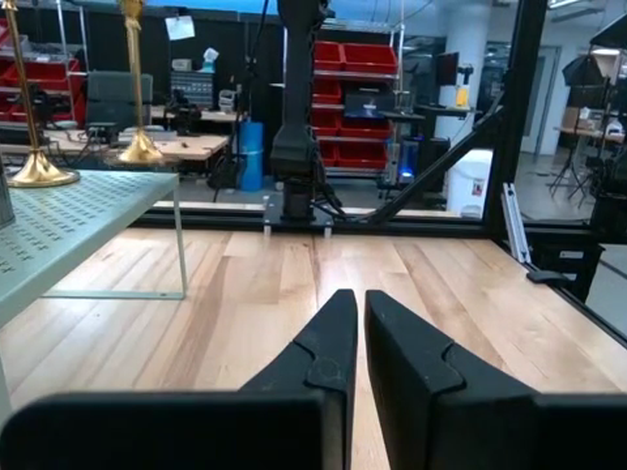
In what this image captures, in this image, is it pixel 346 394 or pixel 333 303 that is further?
pixel 333 303

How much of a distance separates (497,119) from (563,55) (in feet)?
12.857

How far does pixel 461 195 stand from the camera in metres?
3.253

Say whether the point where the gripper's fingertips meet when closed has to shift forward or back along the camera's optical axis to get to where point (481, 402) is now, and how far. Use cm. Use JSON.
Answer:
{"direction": "back", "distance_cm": 6.3}

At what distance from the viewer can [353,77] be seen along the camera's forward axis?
3280mm

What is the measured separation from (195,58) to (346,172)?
1.483 meters

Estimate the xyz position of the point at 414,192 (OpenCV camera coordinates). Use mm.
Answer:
(187, -78, 779)

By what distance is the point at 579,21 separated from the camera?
12.269ft

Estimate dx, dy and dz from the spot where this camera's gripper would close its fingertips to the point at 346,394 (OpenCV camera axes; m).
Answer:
(-0.008, 0.004, -0.046)

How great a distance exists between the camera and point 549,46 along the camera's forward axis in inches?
150.69

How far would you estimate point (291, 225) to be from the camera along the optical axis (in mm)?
744

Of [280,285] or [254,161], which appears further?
[254,161]

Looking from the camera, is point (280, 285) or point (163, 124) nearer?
point (280, 285)

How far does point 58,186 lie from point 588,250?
849mm

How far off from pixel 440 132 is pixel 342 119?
0.878 m

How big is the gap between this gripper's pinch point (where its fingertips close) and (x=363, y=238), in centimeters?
64.3

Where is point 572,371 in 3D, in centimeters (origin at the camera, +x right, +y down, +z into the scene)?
(25.5, 13.4, 40.5)

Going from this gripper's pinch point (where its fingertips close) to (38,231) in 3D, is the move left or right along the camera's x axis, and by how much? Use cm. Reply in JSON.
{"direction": "left", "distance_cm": 18.9}

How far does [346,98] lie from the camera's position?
10.576 feet

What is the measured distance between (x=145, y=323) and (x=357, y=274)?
0.285 m

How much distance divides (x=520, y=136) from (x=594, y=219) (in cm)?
23.7

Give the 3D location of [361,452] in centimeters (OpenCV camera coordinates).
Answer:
(3.4, 15.7, 30.2)

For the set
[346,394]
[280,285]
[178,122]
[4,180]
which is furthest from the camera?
[178,122]

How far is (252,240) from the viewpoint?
71.2 cm

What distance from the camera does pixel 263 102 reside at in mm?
3224

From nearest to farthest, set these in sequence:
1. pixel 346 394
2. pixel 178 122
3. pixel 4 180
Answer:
pixel 346 394 < pixel 4 180 < pixel 178 122

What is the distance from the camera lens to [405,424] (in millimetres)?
71
